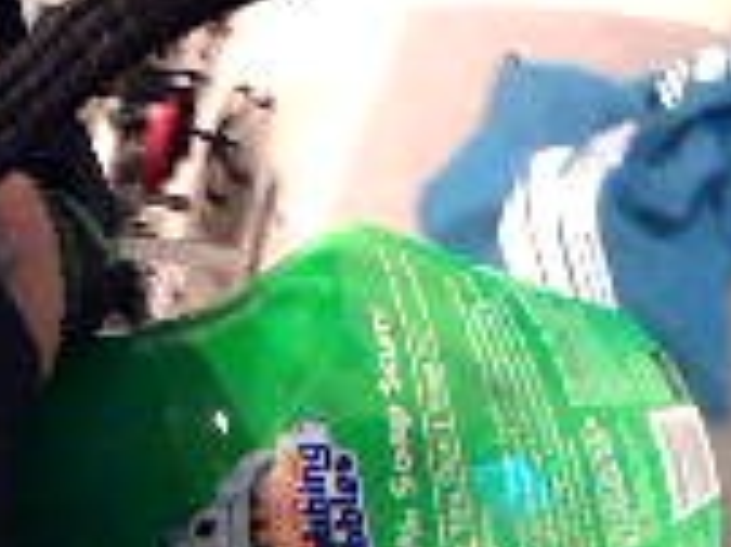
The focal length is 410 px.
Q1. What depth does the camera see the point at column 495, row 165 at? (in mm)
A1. About 296 mm

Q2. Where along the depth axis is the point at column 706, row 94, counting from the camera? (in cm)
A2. About 14 cm

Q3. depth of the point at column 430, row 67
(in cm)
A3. About 41 cm

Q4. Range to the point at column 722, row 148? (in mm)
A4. About 158 mm

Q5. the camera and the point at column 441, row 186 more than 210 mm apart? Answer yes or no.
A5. Yes

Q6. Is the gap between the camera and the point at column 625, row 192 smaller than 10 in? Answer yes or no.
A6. Yes

